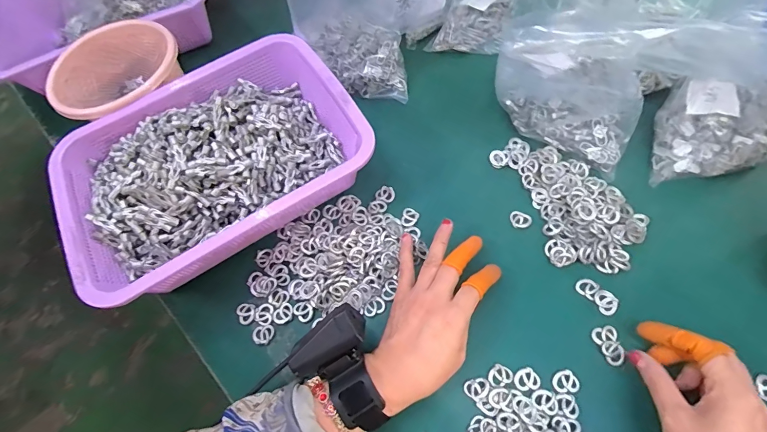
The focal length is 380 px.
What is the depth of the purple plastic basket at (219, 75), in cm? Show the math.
Opposite edges: (61, 242), (351, 97)
Real span: about 34.8 cm
Span in pixels = sqrt((351 - 61)^2 + (242 - 97)^2) = 324 px
Depth = focal length * real span / span in pixels = 380 * 34.8 / 324 = 40.8 cm
